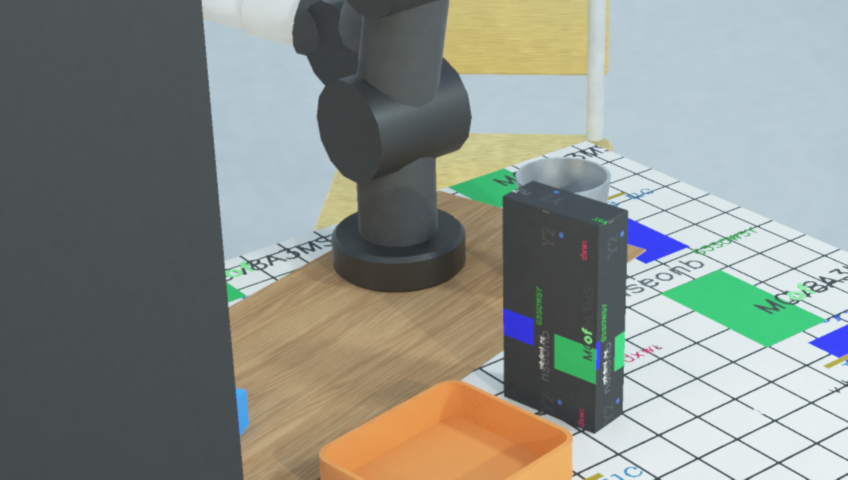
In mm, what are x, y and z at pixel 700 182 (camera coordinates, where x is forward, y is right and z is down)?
(3705, 614, -128)

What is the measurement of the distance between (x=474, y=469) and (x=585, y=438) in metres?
0.096

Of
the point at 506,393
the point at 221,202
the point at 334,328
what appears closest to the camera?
the point at 506,393

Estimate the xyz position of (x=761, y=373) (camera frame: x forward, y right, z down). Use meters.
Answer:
(1.345, 0.272, 0.108)

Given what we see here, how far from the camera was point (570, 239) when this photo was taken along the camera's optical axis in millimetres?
1216

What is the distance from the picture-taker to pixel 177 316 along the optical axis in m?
0.967

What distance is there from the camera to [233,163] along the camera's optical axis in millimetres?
3876

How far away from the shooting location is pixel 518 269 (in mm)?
1263

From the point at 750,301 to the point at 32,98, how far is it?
77.4cm

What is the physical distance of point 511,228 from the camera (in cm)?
125.3

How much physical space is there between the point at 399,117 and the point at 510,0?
50.18 inches

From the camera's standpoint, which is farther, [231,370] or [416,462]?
[416,462]

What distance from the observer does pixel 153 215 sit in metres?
0.935

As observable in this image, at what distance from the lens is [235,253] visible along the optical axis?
3.443 m

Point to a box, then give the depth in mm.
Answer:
(564,304), 1243 mm

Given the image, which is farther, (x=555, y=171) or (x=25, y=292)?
(x=555, y=171)

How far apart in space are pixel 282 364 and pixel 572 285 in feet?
0.912

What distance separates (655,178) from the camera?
1.703m
